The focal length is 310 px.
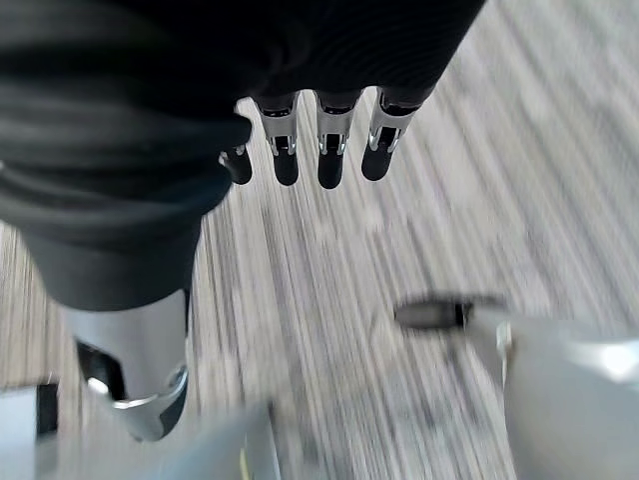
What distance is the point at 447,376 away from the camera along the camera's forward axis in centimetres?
56.9

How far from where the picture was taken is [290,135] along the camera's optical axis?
0.501 ft

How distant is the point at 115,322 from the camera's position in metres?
0.06

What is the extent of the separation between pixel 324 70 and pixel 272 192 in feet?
2.16

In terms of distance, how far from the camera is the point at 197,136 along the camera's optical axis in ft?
0.18

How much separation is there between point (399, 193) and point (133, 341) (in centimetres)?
66.3

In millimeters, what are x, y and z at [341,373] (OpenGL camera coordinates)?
(72, -227, -604)

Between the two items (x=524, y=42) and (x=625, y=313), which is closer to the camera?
(x=625, y=313)

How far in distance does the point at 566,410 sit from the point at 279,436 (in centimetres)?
49.8

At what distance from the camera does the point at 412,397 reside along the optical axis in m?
0.57

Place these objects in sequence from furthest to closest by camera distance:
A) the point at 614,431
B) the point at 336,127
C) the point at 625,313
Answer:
the point at 625,313 > the point at 614,431 > the point at 336,127

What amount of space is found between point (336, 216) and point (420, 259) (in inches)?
7.59

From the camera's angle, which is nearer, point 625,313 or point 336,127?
point 336,127

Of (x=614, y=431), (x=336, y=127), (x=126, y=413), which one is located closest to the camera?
(x=126, y=413)

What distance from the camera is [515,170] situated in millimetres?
633

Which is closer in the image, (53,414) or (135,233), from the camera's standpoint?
(135,233)

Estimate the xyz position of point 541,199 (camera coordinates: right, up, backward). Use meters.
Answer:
(0.459, 0.107, -0.611)

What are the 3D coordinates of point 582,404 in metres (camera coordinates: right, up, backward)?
(0.193, -0.104, -0.217)

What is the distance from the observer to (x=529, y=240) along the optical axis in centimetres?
59.8

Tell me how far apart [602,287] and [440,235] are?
0.28 m

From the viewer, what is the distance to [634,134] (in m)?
0.60

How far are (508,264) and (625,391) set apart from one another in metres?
0.43

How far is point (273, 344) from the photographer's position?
25.20 inches
